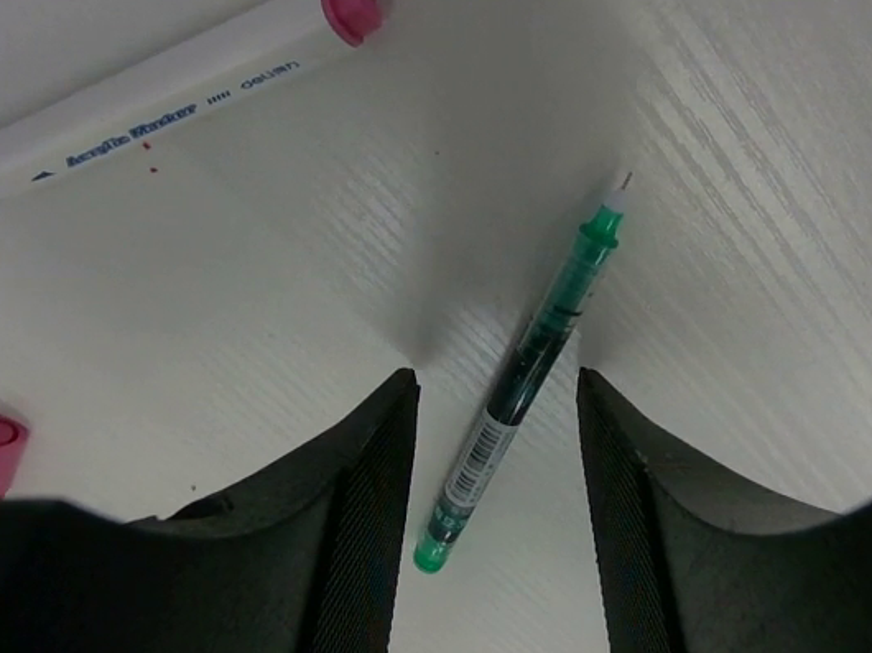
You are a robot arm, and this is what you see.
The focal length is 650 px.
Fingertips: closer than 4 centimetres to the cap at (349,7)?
nope
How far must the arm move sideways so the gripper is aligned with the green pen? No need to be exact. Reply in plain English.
The side offset from the fingertips to the green pen works out to 1 centimetre to the right.
